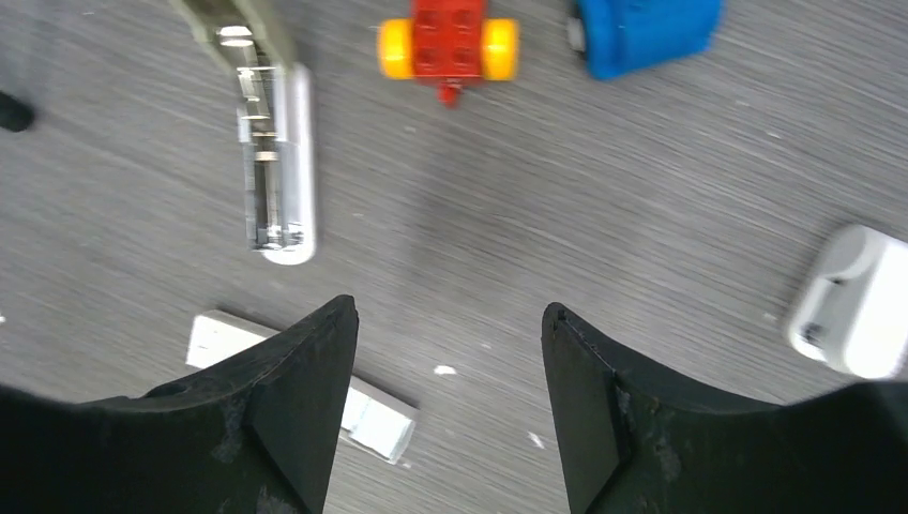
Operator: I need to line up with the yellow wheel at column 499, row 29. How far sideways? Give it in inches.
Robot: That's 0.9 in right.
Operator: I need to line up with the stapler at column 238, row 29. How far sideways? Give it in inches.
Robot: That's 3.5 in left.
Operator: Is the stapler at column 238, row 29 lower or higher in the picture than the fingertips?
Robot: The stapler at column 238, row 29 is higher in the picture.
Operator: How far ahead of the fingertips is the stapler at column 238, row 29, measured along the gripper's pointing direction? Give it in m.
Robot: Around 0.116 m forward.
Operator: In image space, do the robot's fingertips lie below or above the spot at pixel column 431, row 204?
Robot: The robot's fingertips appear below the spot at pixel column 431, row 204 in the picture.
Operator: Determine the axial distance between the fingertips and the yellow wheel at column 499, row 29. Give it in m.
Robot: 0.127 m forward.
